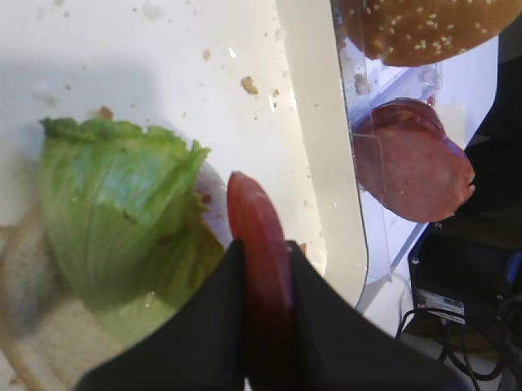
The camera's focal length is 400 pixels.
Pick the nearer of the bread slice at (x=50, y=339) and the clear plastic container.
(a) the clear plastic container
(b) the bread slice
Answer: b
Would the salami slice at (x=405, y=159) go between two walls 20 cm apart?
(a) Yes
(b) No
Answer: a
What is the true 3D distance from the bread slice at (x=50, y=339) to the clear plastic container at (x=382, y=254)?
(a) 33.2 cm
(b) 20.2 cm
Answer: b
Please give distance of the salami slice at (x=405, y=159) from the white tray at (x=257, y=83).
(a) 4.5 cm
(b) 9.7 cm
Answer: b
